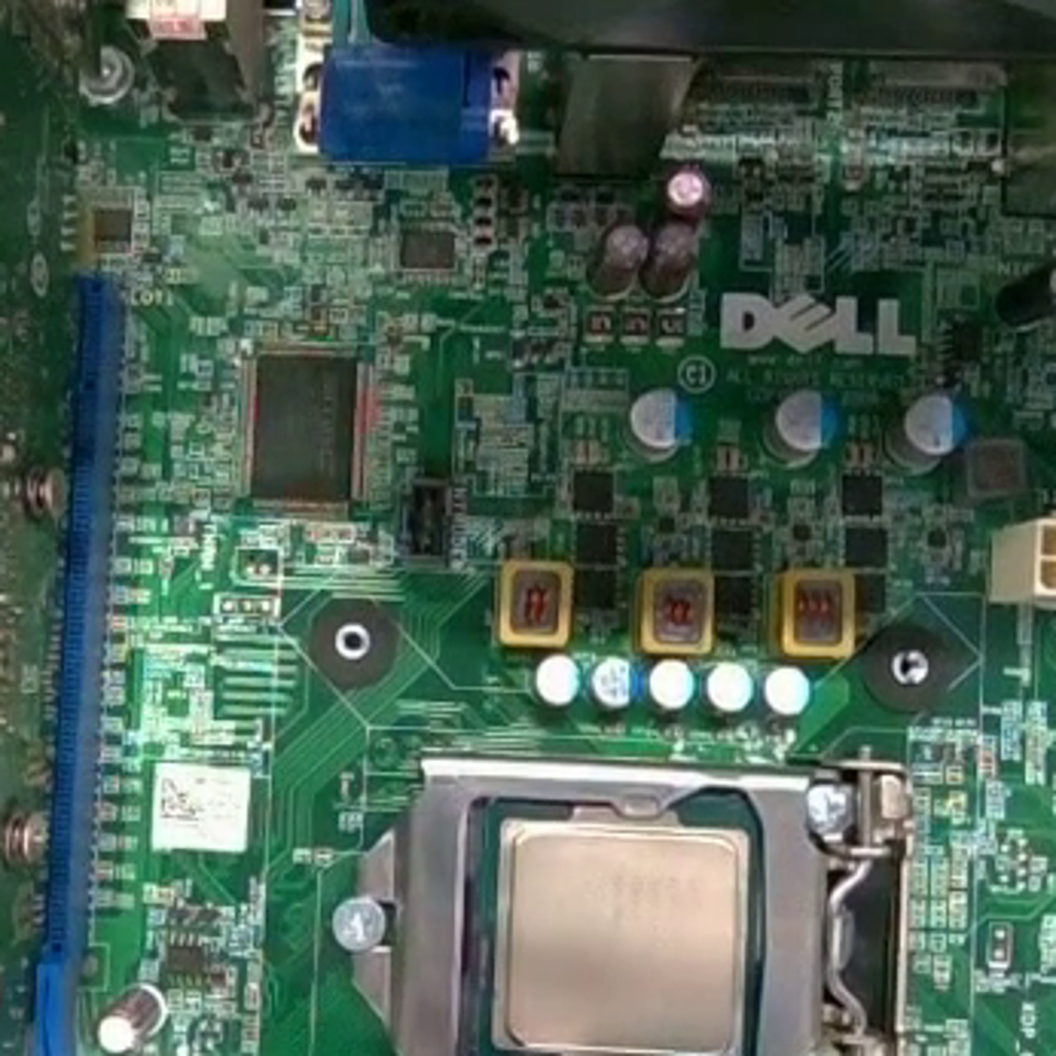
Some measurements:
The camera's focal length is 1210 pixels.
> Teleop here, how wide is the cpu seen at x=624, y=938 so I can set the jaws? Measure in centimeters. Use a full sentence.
A grasp on the cpu seen at x=624, y=938 requires a jaw opening of about 3.2 centimeters.
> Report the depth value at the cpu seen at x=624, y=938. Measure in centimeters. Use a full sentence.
The cpu seen at x=624, y=938 sits 15.7 centimeters from the camera.
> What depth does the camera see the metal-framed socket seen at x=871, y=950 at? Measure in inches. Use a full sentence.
Looking through the camera, the metal-framed socket seen at x=871, y=950 is about 6.3 inches away.
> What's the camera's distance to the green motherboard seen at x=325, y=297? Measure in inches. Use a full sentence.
From where the picture was taken, the green motherboard seen at x=325, y=297 is about 6.6 inches away.
